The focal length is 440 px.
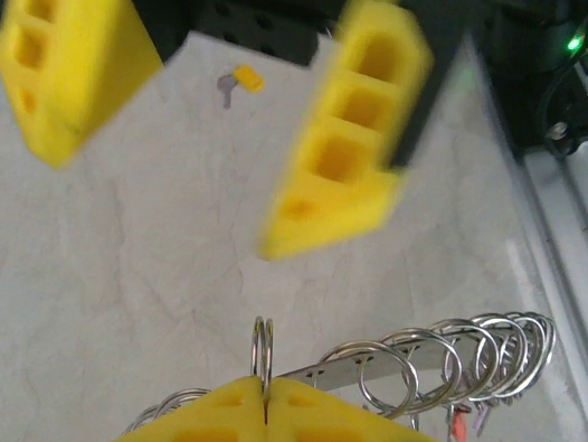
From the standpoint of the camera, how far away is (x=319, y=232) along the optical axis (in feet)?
0.334

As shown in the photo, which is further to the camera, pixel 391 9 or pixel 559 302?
pixel 559 302

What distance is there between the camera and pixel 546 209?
363 millimetres

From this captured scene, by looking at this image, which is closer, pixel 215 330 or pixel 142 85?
pixel 142 85

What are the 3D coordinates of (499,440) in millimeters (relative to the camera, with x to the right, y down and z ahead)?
(136, 145, 293)

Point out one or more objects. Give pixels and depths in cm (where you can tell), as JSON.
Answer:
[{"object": "yellow key", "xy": [242, 78], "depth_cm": 51.4}, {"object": "keyring", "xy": [415, 353]}, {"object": "small red key", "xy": [460, 423]}]

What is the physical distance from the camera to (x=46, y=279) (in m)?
0.438

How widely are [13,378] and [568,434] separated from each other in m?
0.453

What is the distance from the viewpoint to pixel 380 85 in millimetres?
97

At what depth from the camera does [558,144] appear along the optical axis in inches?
14.86

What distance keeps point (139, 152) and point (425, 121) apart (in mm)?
451

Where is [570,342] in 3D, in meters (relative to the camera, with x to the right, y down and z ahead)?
(0.192, 0.085, 0.313)

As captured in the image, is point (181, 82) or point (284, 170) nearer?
point (284, 170)

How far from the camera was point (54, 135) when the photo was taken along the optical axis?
12.0cm

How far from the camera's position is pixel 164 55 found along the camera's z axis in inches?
6.36

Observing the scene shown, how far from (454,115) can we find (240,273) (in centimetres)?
24.8

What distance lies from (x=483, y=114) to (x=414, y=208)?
0.116m

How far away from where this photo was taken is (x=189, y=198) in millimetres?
446
